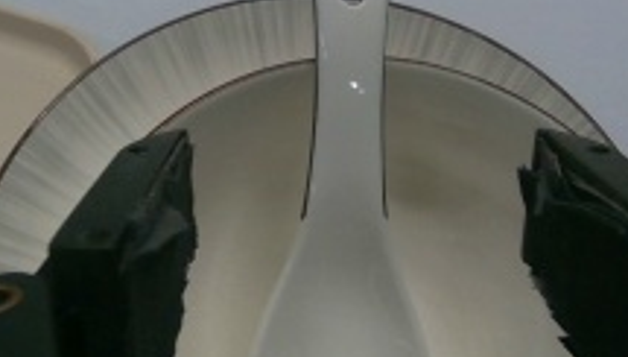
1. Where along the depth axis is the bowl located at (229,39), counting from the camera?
20.8cm.
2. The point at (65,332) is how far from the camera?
7.2cm.
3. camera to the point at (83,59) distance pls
22.2cm.
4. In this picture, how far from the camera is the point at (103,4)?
24.6cm.
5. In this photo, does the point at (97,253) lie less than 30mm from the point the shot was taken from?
No.
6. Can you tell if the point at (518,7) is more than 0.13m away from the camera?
Yes.
